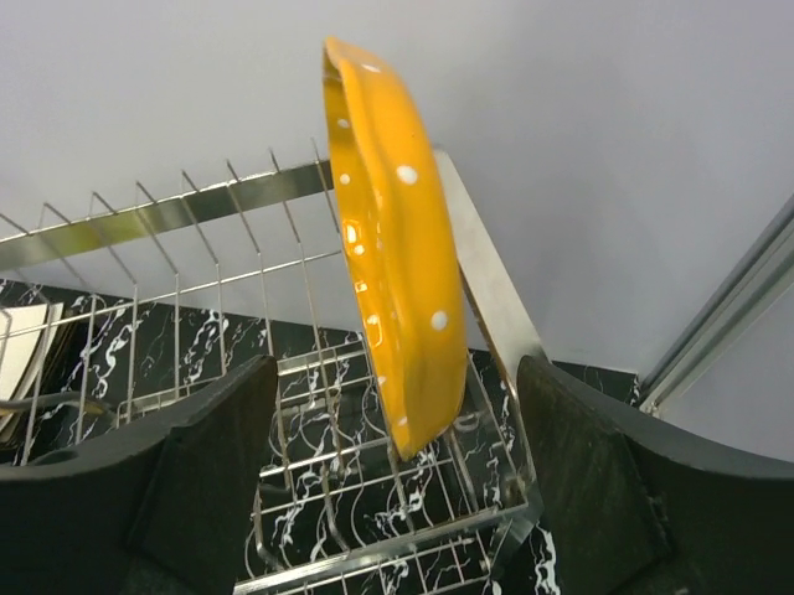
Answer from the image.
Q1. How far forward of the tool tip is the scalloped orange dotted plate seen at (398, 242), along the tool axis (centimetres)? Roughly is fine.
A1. 3 cm

